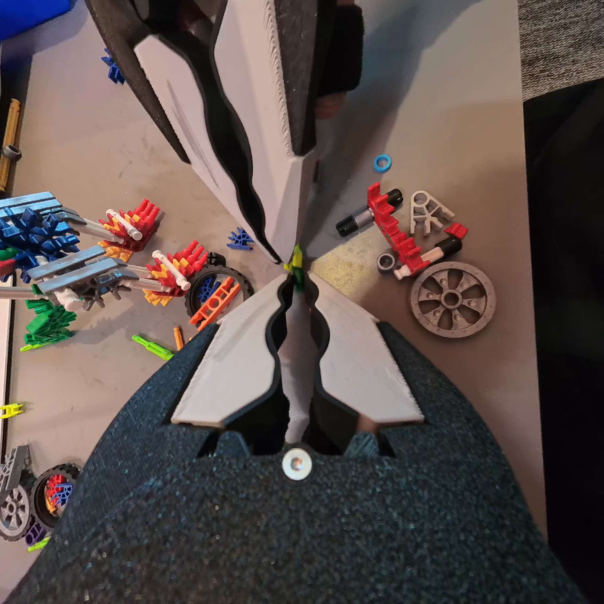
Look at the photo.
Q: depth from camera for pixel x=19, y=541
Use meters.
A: 0.193 m.
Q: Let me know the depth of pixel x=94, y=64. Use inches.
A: 8.5 in.
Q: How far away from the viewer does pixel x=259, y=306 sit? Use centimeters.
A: 10.4 cm.
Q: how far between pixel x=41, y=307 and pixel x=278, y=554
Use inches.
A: 7.0 in.
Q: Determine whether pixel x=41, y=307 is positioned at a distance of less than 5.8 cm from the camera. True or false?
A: False.
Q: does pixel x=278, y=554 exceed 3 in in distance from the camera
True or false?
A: False.
